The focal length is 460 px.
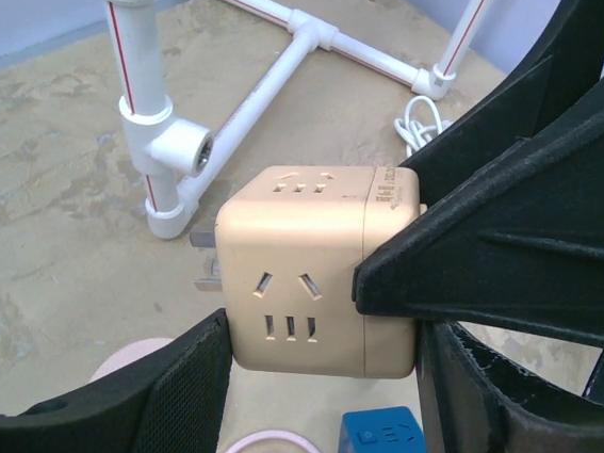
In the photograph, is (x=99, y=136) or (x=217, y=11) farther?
(x=217, y=11)

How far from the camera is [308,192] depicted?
0.428 feet

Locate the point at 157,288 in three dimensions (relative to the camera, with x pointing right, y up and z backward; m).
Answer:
(-0.132, -0.058, -0.441)

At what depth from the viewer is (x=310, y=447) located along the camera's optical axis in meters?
0.384

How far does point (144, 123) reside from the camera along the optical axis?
0.317 meters

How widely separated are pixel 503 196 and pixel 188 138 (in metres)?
0.270

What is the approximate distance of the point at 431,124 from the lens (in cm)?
61.9

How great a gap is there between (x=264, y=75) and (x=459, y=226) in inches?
20.76

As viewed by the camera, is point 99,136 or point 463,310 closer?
point 463,310

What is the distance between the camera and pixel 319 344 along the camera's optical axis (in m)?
0.131

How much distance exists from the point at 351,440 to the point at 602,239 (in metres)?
0.285

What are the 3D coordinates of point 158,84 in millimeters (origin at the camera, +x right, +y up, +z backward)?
(-90, 89, -303)

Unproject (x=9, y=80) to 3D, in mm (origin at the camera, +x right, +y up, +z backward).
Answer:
(-316, 158, -539)

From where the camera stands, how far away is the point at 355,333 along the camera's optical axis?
0.127 metres

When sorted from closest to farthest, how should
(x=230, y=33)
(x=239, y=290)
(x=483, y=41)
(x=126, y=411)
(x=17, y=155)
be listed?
(x=126, y=411)
(x=239, y=290)
(x=17, y=155)
(x=230, y=33)
(x=483, y=41)

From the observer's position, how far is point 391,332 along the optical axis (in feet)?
0.412

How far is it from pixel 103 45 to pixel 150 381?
0.599m

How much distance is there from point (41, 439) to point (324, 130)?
549 mm

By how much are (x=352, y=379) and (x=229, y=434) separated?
0.385ft

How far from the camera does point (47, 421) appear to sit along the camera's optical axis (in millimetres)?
65

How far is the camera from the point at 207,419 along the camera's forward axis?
0.110m

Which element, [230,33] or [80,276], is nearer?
[80,276]

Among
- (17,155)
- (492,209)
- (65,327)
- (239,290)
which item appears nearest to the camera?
(492,209)
